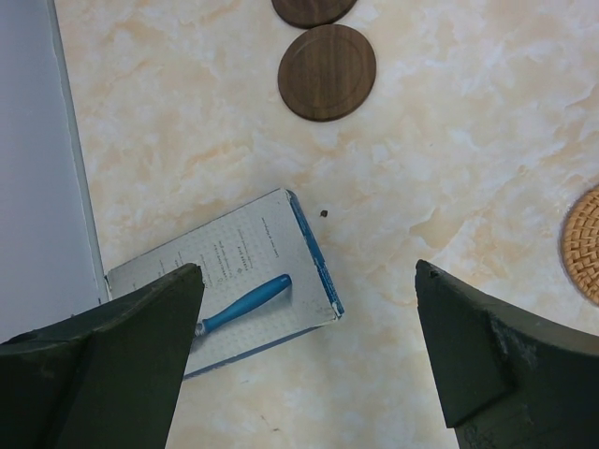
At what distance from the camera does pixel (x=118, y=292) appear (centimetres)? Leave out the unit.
32.8
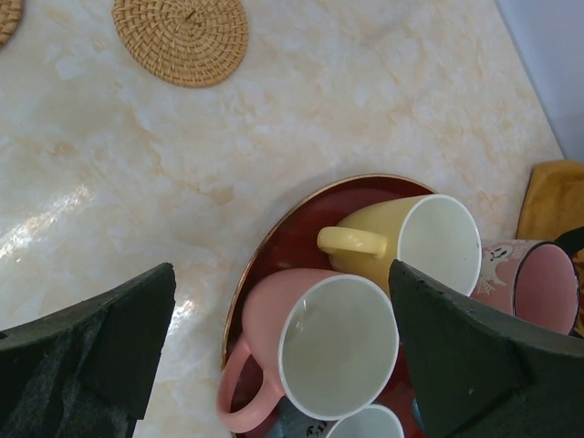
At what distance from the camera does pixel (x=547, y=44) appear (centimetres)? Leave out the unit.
46.1
